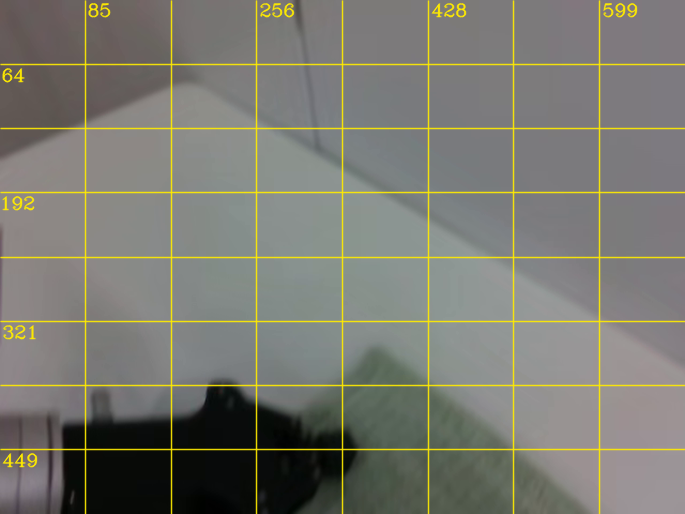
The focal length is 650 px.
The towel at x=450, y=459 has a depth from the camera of 35.2 centimetres.
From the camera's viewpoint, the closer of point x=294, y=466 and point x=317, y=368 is point x=294, y=466.
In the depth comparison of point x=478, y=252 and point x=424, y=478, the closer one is point x=424, y=478.
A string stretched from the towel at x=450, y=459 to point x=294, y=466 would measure 8.7 centimetres.
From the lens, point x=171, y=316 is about 44.5 centimetres away.
